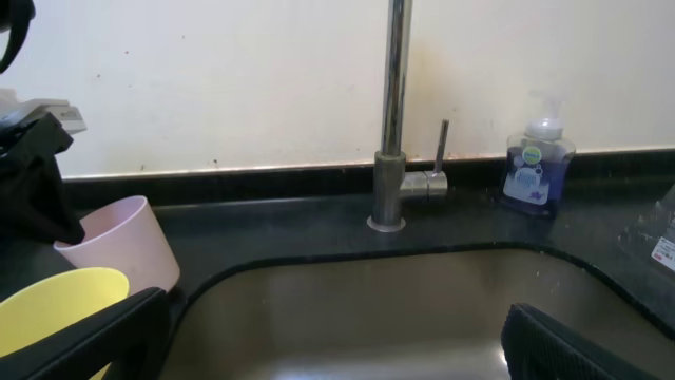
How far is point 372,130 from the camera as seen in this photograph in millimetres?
456

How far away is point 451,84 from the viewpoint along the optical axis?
44.5cm

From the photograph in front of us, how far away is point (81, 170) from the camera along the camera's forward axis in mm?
443

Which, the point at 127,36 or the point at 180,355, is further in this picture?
the point at 127,36

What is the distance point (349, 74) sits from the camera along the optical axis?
16.63 inches

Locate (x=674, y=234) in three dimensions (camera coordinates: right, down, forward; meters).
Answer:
(0.313, 0.038, 0.318)

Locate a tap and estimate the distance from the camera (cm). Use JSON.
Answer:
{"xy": [393, 116], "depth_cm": 36.0}

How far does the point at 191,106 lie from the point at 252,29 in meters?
0.119

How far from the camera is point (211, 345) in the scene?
32.9cm

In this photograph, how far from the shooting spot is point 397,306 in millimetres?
397

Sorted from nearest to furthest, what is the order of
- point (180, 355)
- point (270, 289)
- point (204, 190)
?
point (180, 355), point (270, 289), point (204, 190)

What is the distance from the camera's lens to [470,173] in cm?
48.9

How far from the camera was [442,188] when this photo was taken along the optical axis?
0.388 meters

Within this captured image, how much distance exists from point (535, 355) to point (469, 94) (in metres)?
0.427

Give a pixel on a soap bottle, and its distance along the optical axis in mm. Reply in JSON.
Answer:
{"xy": [538, 168], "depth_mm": 418}

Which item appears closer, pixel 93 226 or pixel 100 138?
pixel 93 226

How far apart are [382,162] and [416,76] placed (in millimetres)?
138

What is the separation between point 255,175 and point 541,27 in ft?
1.330

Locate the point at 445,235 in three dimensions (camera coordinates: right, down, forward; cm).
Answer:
(12.5, 4.8, 39.3)
